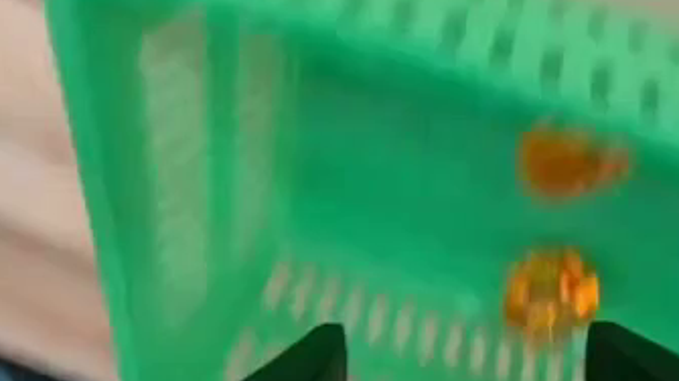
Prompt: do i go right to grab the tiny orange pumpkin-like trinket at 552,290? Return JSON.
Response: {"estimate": true}

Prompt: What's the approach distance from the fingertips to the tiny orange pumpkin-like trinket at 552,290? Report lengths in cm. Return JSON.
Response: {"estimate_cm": 5.0}

